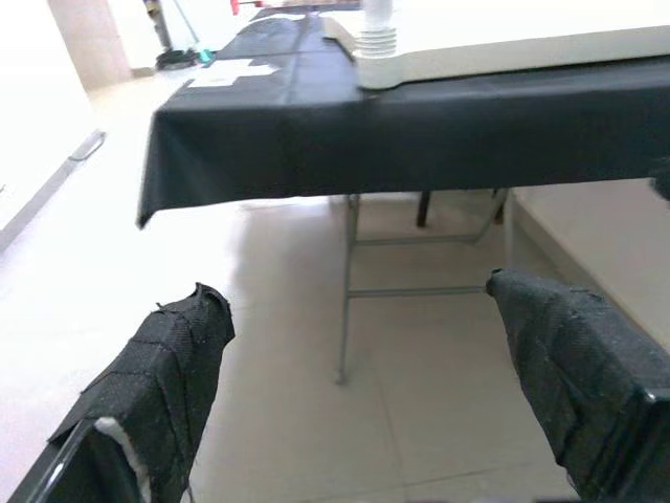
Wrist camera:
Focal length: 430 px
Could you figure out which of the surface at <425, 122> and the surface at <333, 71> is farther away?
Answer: the surface at <333, 71>
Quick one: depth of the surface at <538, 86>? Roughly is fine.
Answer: 446 mm
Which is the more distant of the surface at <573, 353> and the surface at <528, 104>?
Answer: the surface at <528, 104>
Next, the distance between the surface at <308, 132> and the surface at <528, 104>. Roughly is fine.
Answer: 227 mm
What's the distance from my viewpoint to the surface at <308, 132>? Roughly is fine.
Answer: 457 mm
